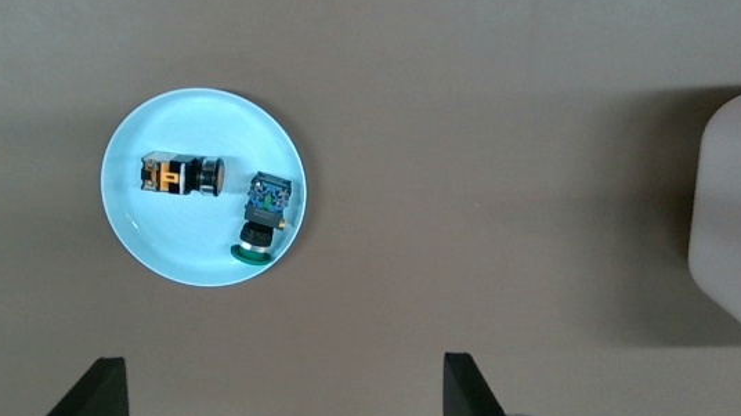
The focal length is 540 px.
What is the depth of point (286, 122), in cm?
48.3
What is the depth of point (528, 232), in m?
0.501
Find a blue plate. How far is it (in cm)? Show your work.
Pixel: (181, 237)
Opposite edges: (101, 187), (306, 187)
Span in pixels = 306 − 101 = 205 px
True span ≈ 18.4 cm
Distance = focal length × true span ÷ span in pixels = 540 × 18.4 ÷ 205 = 48.5 cm
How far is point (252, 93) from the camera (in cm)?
47.7
